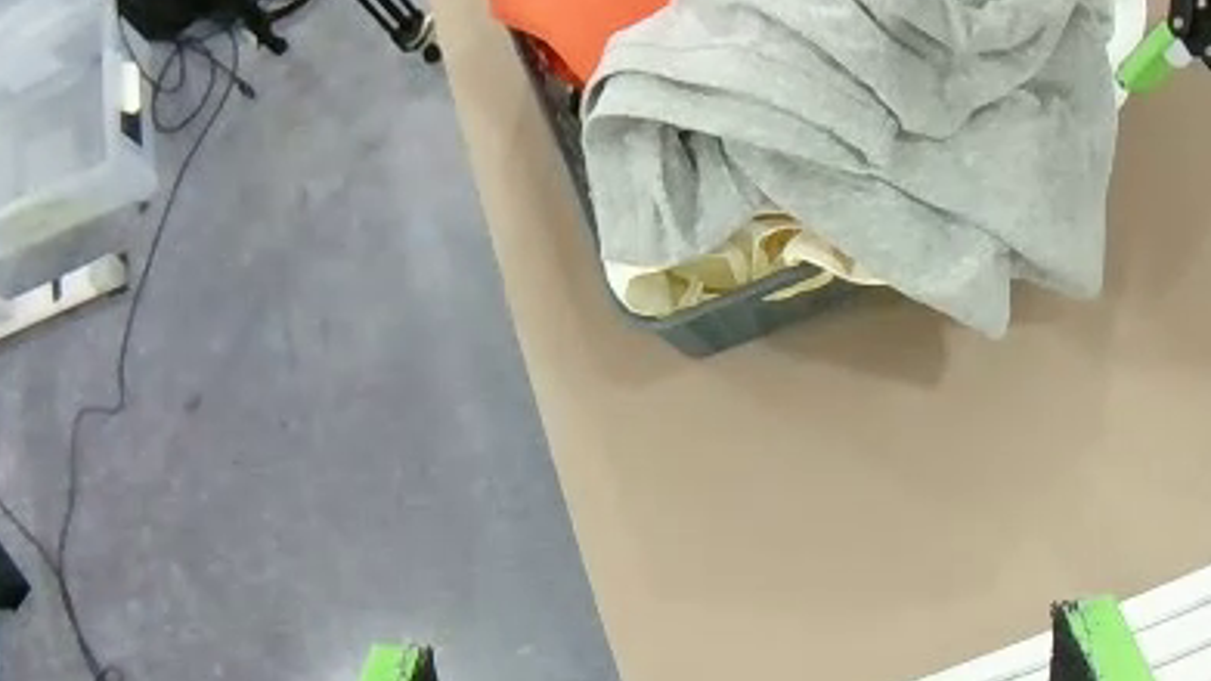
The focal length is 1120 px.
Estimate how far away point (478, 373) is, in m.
1.617
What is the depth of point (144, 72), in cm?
174.9
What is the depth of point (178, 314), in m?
1.724
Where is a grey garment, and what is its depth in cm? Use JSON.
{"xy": [878, 72], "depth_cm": 47.5}
